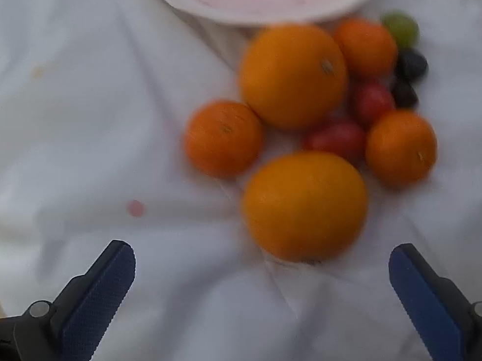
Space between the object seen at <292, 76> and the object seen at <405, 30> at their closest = 5.6 cm
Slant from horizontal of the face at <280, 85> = 36°
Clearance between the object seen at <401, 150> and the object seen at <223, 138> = 5.6 cm
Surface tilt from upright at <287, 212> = 67°
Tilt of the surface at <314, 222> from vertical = 74°
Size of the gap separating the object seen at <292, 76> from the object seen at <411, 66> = 4.9 cm
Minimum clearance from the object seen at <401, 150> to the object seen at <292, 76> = 2.2 cm
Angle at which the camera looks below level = 81°
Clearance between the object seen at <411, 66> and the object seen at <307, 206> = 8.5 cm
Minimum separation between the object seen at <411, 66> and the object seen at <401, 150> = 3.6 cm
